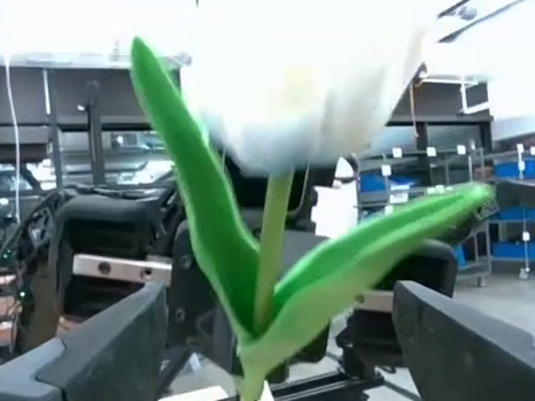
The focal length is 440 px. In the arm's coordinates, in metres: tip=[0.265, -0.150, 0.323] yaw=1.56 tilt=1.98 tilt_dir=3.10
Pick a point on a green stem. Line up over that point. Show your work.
Green stem: pixel (278, 191)
Spot straight below the gripper: (286, 330)
Error right in the image: about -0.001 m
Error up in the image: about -0.017 m (measured parallel to the ground, though from here the point appears above the landing spot)
Image right, in the arm's axes = (cos(yaw), sin(yaw)) = (cos(1.56), sin(1.56)) = (0.011, 1.000)
Image up, in the arm's axes = (-sin(yaw), cos(yaw)) = (-1.000, 0.011)
Move = error right * image right + error up * image up = -0.001 * (0.011, 1.000) + (-0.017) * (-1.000, 0.011) = (0.017, -0.001) m
New position = tip + move = (0.265, -0.150) + (0.017, -0.001) = (0.282, -0.151) m
Distance to move = sqrt(0.017^2 + (-0.001)^2) = 0.017 m
Lined up to begin with (within 0.02 m)? 0.017 < 0.02, so yes
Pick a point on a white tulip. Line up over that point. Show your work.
White tulip: pixel (309, 50)
Spot straight below the gripper: (286, 330)
Error right in the image: about 0.005 m
Error up in the image: about -0.037 m (measured parallel to the ground, though from here the point appears above the landing spot)
Image right, in the arm's axes = (cos(yaw), sin(yaw)) = (cos(1.56), sin(1.56)) = (0.011, 1.000)
Image up, in the arm's axes = (-sin(yaw), cos(yaw)) = (-1.000, 0.011)
Move = error right * image right + error up * image up = 0.005 * (0.011, 1.000) + (-0.037) * (-1.000, 0.011) = (0.037, 0.005) m
New position = tip + move = (0.265, -0.150) + (0.037, 0.005) = (0.302, -0.145) m
Distance to move = sqrt(0.037^2 + 0.005^2) = 0.037 m
Lined up to begin with (within 0.02 m)? 0.037 >= 0.02, so no
